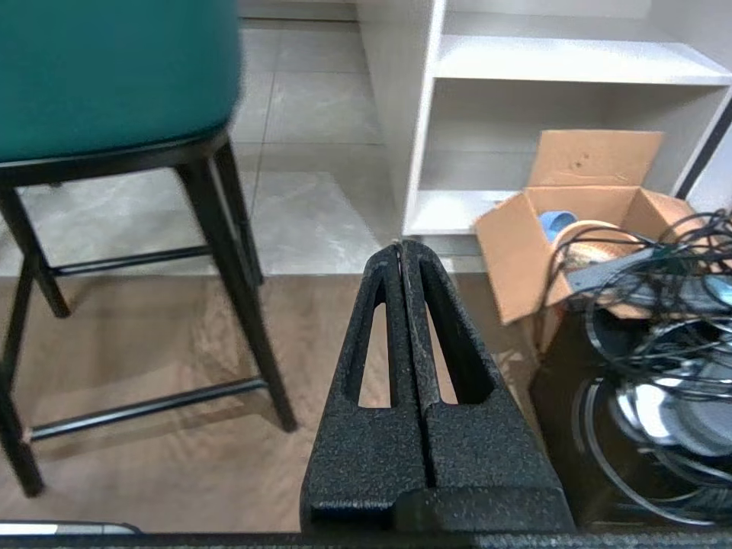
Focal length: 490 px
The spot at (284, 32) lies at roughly 2255 millimetres from the camera.
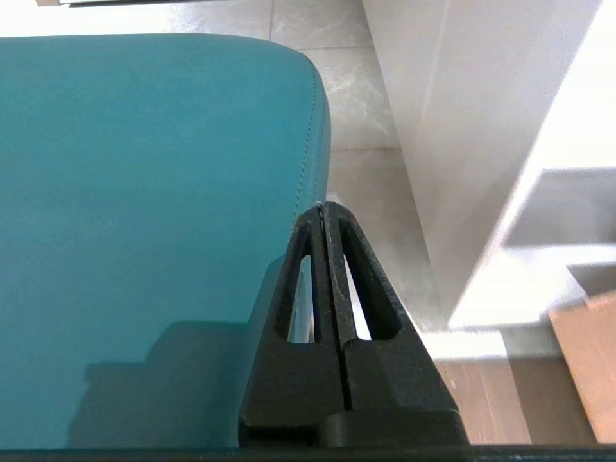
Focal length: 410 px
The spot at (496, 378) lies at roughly 742 millimetres from the camera.
